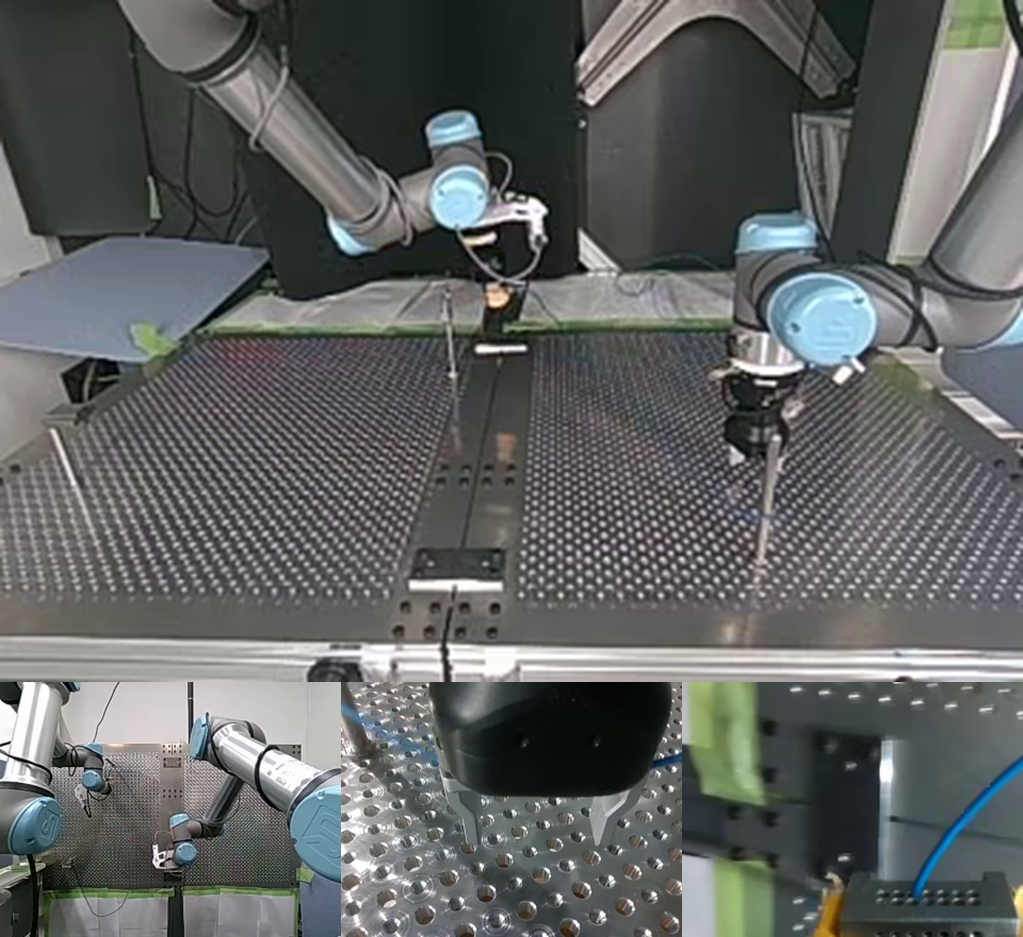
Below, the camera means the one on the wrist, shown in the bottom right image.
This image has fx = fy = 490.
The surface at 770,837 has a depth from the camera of 34.8 centimeters.
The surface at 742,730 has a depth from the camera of 33.8 centimeters.
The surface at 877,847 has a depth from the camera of 30.6 centimeters.
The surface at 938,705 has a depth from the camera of 27.4 centimeters.
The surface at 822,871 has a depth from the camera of 32.8 centimeters.
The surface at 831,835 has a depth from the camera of 32.1 centimeters.
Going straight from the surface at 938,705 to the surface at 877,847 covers 9.2 centimeters.
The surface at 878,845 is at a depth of 30.5 centimeters.
